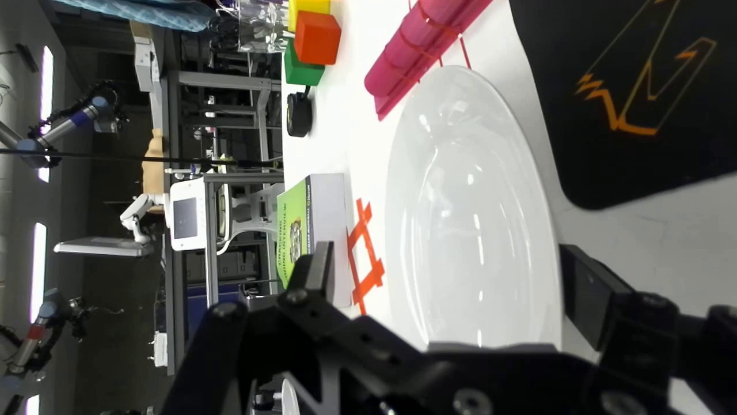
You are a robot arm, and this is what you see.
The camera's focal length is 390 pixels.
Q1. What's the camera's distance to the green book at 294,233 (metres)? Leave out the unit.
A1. 0.615

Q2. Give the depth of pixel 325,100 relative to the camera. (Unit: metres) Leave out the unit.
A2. 0.595

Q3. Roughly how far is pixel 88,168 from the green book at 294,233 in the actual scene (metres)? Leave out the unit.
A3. 5.704

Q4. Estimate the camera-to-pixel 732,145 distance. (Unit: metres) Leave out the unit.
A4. 0.138

